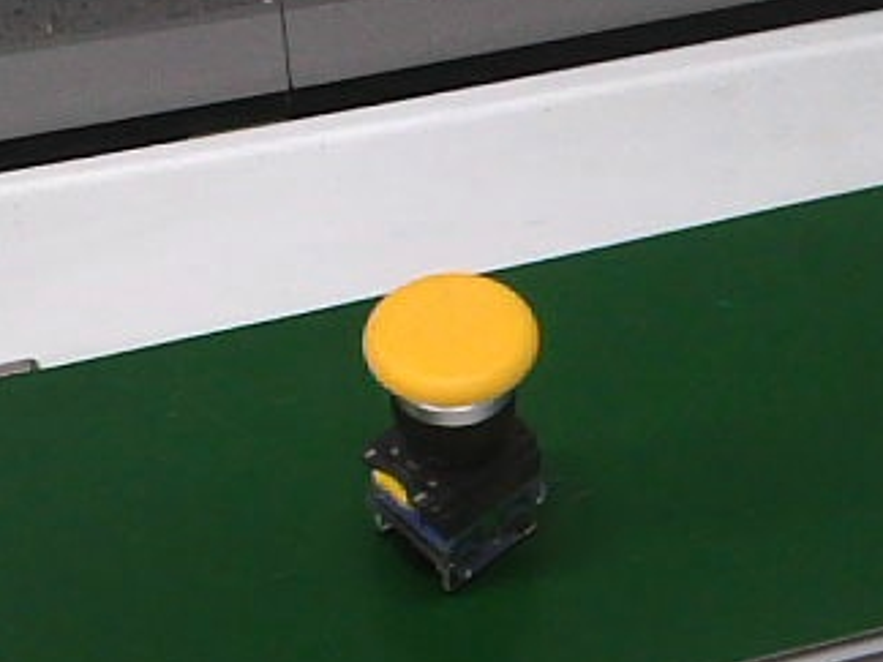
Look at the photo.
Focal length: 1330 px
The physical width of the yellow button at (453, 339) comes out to 0.037 m.
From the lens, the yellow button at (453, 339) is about 0.285 m away.
